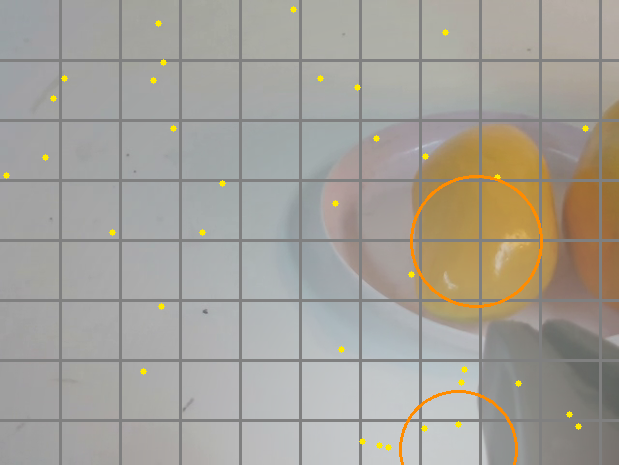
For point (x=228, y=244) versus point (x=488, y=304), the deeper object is point (x=228, y=244).
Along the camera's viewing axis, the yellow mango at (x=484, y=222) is 0.246 m out.
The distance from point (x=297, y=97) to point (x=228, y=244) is 0.170 m.
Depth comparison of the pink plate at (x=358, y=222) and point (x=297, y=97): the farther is point (x=297, y=97).
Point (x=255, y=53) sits 0.506 m from the camera.
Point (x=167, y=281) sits 0.305 m from the camera.
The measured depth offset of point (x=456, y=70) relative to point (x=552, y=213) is 0.202 m.
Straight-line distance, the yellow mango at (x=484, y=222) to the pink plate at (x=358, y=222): 0.095 m.
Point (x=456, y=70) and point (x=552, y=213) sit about 0.237 m from each other.
